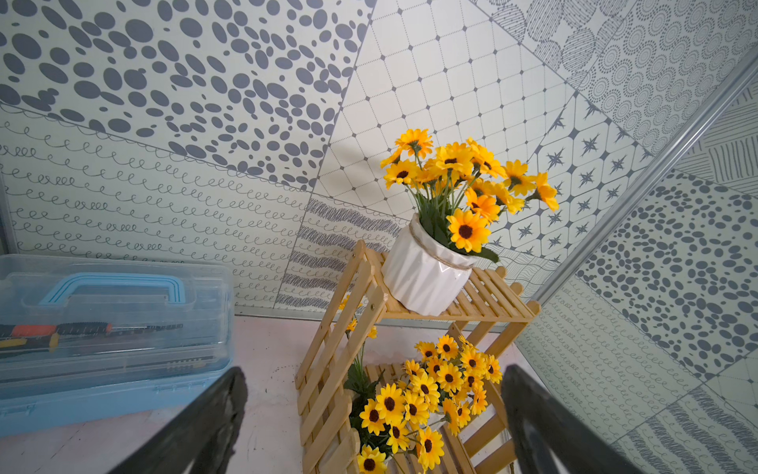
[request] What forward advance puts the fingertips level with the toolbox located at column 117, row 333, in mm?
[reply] 176 mm in the pointing direction.
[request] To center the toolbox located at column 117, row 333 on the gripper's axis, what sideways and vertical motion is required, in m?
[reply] Move 0.317 m to the left and 0.165 m down.
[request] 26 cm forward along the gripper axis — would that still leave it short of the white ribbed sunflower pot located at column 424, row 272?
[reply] no
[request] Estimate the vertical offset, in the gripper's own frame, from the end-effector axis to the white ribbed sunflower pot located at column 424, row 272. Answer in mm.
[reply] You'd move 71 mm down.
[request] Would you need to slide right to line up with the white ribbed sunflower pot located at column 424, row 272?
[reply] yes
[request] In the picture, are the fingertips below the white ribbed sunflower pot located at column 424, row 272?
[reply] Yes.
